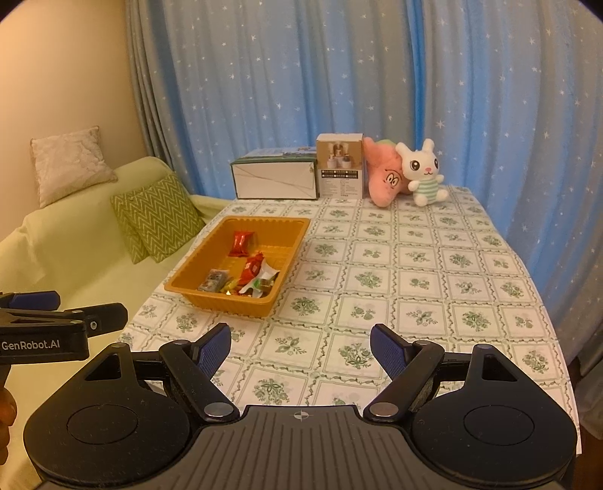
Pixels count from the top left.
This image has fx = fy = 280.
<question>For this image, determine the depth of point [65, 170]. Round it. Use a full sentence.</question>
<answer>Judging by eye, point [65, 170] is 98 centimetres from the camera.</answer>
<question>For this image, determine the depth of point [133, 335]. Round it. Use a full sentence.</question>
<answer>Judging by eye, point [133, 335] is 46 centimetres from the camera.</answer>
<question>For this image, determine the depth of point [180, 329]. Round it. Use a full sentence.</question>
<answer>Judging by eye, point [180, 329] is 47 centimetres from the camera.</answer>
